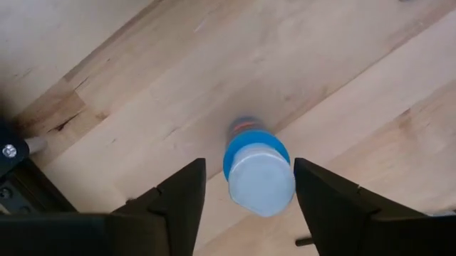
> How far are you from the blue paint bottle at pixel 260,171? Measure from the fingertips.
13 millimetres
